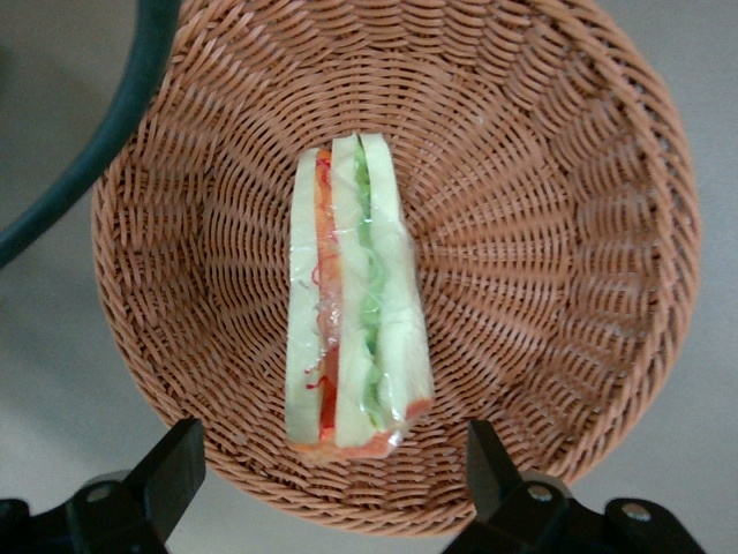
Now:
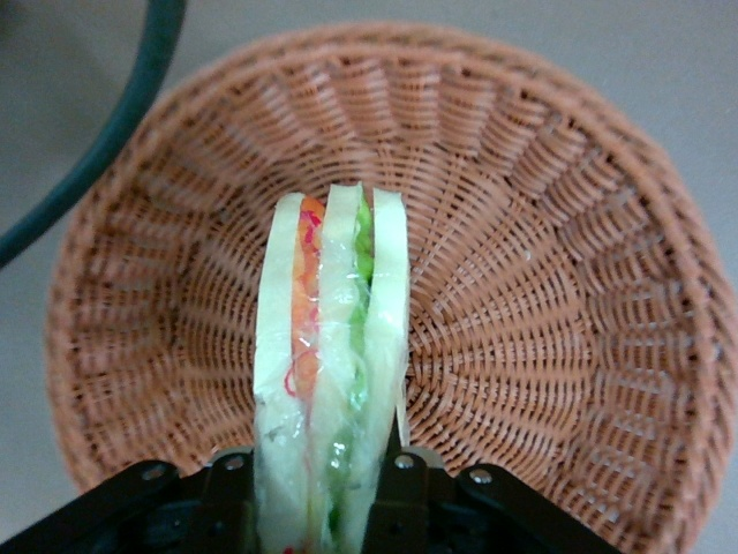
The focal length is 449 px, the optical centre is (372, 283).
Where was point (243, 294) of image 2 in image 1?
[249, 234]
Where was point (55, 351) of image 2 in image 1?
[113, 313]
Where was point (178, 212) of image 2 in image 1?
[175, 178]
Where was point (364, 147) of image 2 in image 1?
[310, 71]
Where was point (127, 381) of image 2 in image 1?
[178, 331]
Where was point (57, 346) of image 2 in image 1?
[113, 310]
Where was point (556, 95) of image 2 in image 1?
out of view
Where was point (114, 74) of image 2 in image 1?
[96, 83]
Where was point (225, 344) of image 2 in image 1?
[247, 281]
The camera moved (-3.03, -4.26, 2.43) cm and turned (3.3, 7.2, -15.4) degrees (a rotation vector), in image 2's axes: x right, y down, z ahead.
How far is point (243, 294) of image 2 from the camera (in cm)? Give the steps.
Match in image 1: (249, 234)
Lens distortion: small
Corrected for the turn = (249, 234) rotated by (-3.3, -7.2, 15.4) degrees = (203, 219)
Disparity in y = 219 - 294 = -75 px
Pixels from centre = 219 - 283 = -64 px
Depth = (focal length · move down - pixels from centre · move ahead) / disparity = (449 · (-4.26) - (-64) · 2.43) / (-75) = (-1912.74 - (-155.52)) / (-75) = -1757.22 / (-75) = 23.4 cm
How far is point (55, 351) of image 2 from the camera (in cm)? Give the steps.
Match in image 1: (113, 313)
Lens distortion: small
Corrected for the turn = (113, 313) rotated by (-3.3, -7.2, 15.4) degrees = (30, 258)
Disparity in y = 258 - 351 = -93 px
Pixels from centre = 258 - 283 = -25 px
Depth = (focal length · move down - pixels from centre · move ahead) / disparity = (449 · (-4.26) - (-25) · 2.43) / (-93) = (-1912.74 - (-60.75)) / (-93) = -1851.99 / (-93) = 19.9 cm
